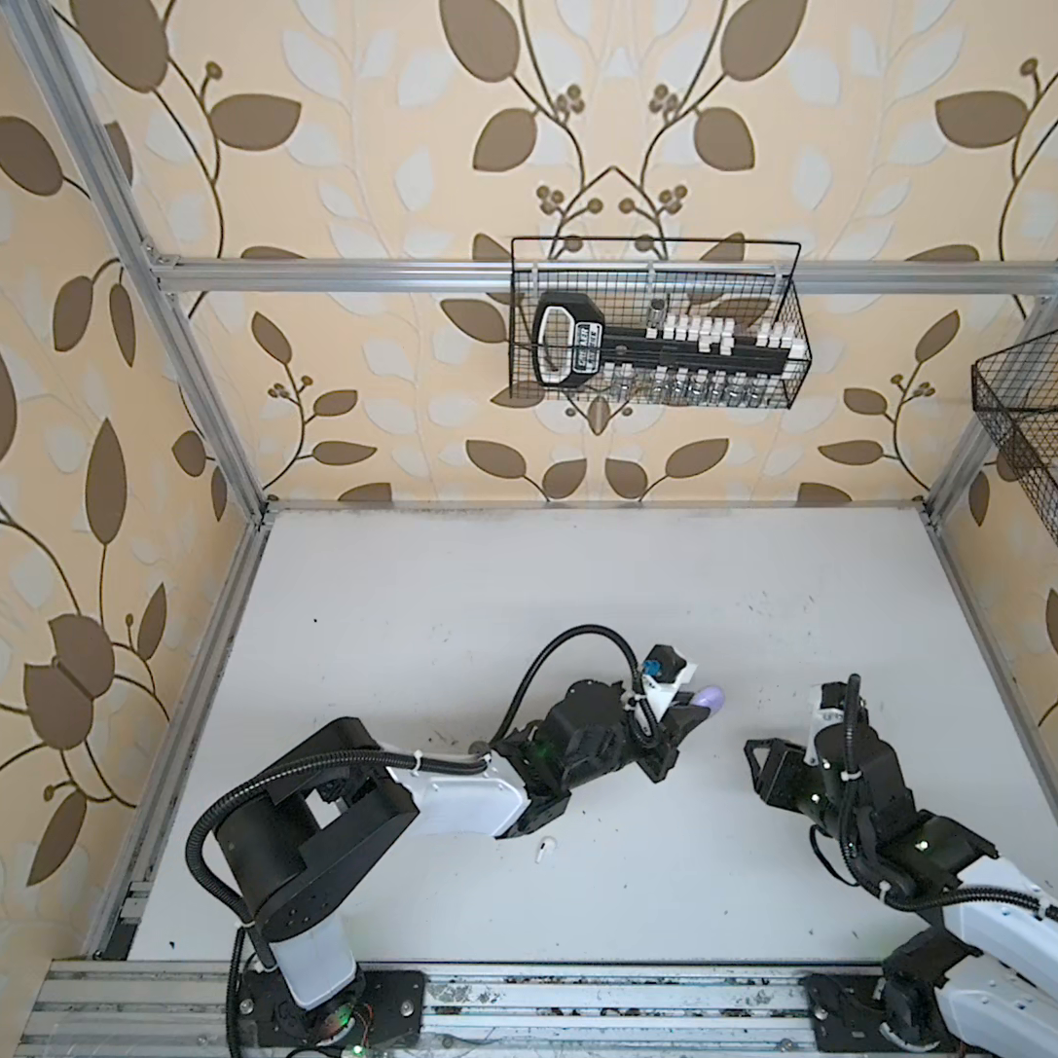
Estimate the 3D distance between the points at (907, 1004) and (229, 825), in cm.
60.8
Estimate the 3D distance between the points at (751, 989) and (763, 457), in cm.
77.6
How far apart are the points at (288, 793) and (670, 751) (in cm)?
38.6
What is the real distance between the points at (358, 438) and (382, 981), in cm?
77.8
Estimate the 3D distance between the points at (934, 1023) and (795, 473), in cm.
80.4
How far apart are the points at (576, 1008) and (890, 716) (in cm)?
55.5
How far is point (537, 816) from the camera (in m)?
0.667
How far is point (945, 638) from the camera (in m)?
1.052
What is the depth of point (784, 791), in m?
0.753
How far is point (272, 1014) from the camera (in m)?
0.748
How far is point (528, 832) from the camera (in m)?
0.676
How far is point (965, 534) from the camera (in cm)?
120.6
